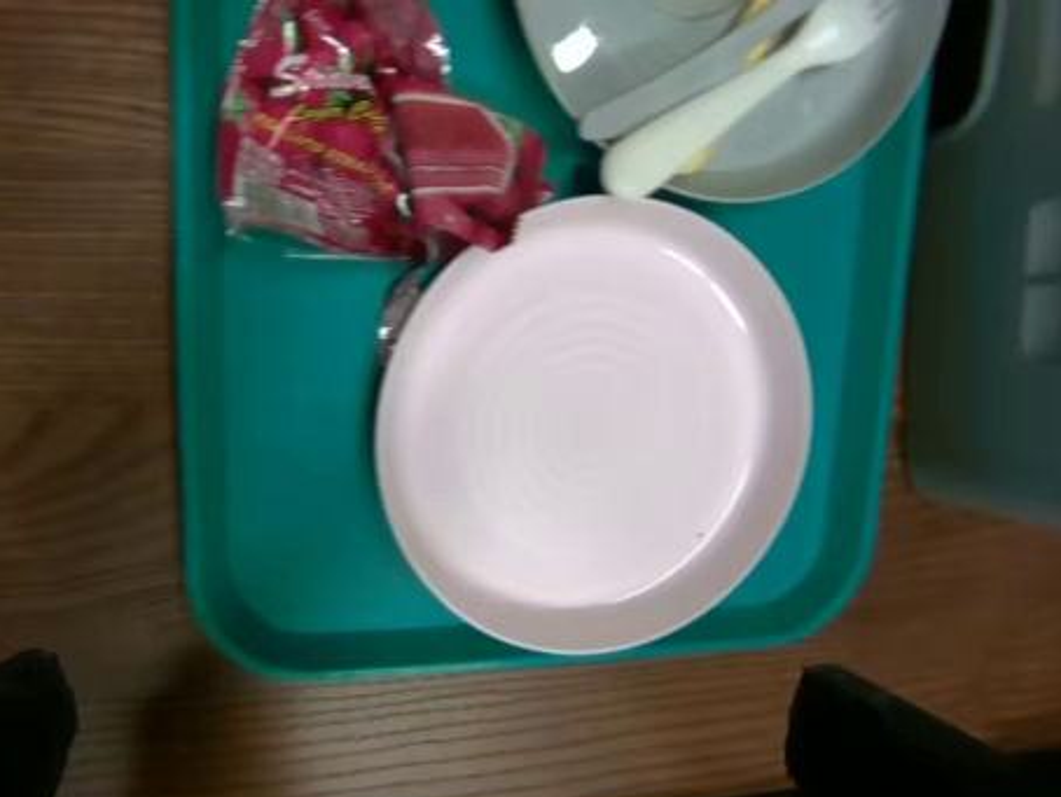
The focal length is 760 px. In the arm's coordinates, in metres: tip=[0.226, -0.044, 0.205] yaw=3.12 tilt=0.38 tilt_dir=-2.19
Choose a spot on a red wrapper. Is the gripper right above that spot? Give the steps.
Red wrapper: at (375, 167)
Where the gripper would land: (312, 430)
Gap right in the image ≈ 0.021 m
Gap up in the image ≈ 0.097 m
Image right, in the arm's axes = (cos(yaw), sin(yaw)) = (cos(3.12), sin(3.12)) = (-1.000, 0.022)
Image up, in the arm's axes = (-sin(yaw), cos(yaw)) = (-0.022, -1.000)
Move = gap right × image right + gap up × image up = 0.021 × (-1.000, 0.022) + 0.097 × (-0.022, -1.000) = (-0.023, -0.097) m
New position = tip + move = (0.226, -0.044) + (-0.023, -0.097) = (0.203, -0.141) m
Distance to move = √((-0.023)² + (-0.097)²) = 0.100 m
Lined up (within 0.02 m)? 0.100 ≥ 0.02, so no
